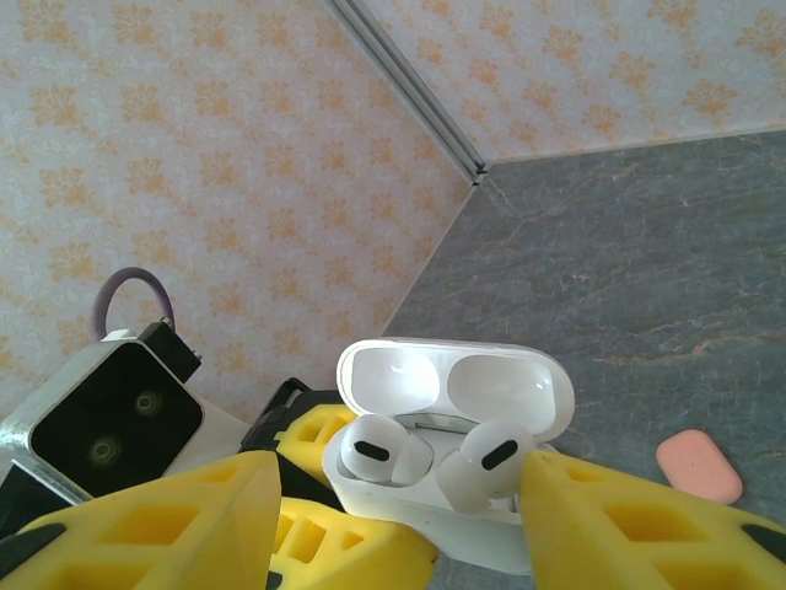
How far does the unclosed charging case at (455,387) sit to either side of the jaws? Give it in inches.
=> 0.5 to the right
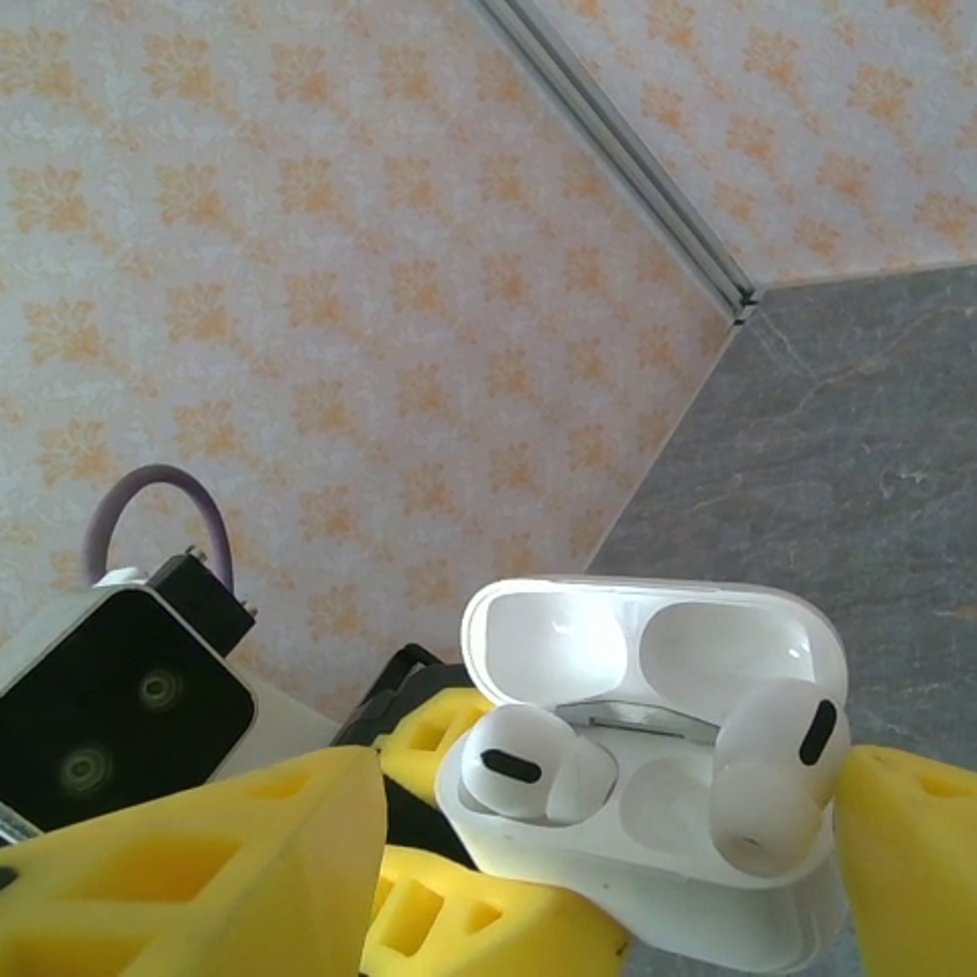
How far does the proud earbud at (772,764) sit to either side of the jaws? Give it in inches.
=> 0.8 to the right
